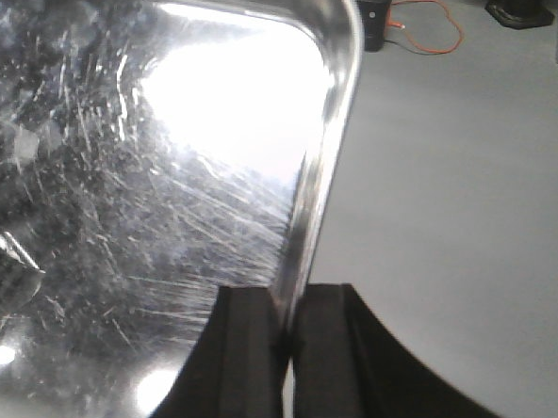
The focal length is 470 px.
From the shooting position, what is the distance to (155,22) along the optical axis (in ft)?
0.604

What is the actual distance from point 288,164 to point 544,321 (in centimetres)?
144.0

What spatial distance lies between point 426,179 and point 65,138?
4.620ft

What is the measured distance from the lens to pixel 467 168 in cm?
152.4

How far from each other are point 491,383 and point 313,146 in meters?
1.318

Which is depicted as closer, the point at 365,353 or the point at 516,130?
the point at 365,353

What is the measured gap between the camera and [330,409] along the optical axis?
0.276ft

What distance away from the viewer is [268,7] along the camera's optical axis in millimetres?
177

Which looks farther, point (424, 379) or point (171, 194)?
point (171, 194)

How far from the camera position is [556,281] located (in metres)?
1.278

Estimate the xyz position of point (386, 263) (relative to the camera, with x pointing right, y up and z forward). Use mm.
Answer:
(313, -157, 1370)

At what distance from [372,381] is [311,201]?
3.49 inches

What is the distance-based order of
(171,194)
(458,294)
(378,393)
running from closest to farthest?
(378,393) → (171,194) → (458,294)

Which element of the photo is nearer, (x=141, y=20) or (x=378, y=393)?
(x=378, y=393)

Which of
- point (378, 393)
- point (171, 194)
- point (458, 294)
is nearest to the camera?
point (378, 393)

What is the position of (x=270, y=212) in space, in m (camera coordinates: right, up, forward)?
(-0.003, -0.001, 0.163)

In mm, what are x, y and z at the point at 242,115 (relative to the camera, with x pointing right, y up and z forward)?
(-14, 35, 173)

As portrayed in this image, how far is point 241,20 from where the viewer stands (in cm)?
18.1

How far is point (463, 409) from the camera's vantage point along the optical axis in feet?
0.238

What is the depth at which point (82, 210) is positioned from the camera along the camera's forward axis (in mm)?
161

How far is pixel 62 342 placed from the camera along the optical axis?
0.544 ft

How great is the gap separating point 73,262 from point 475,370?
4.382 feet

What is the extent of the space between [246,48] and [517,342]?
1308mm
